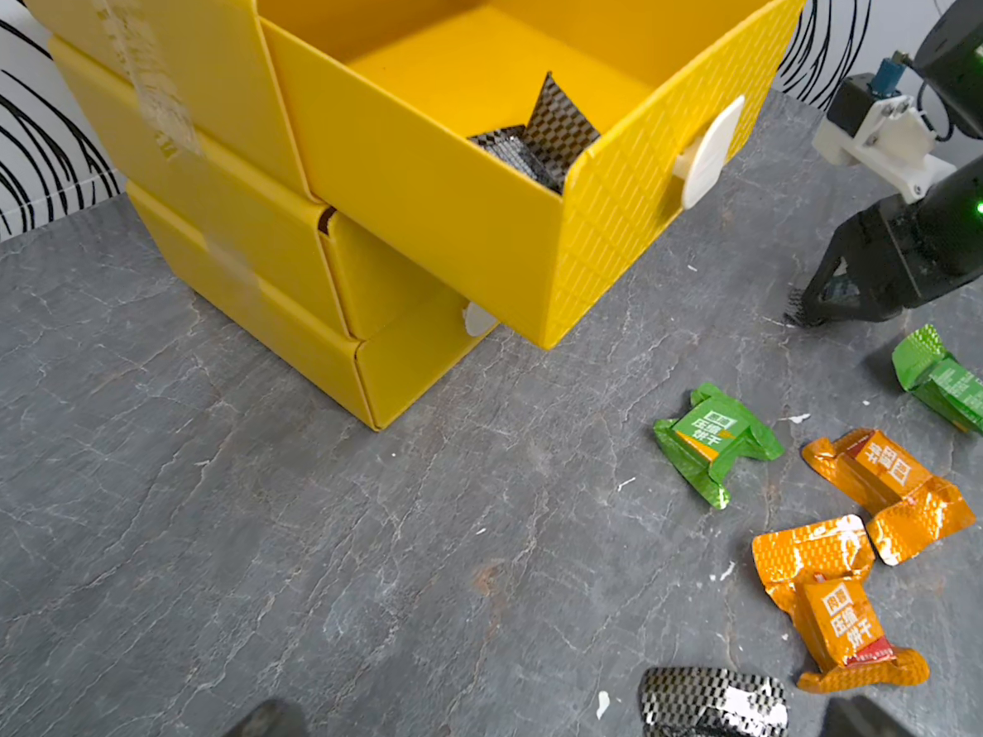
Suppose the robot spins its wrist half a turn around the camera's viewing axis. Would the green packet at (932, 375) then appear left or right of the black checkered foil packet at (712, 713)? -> left
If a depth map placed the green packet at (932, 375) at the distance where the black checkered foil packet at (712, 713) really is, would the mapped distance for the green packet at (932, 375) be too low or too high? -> too low
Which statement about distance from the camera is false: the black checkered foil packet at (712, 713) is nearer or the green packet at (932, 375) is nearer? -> the green packet is nearer
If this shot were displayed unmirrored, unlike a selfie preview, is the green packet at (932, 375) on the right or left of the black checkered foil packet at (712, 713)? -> right
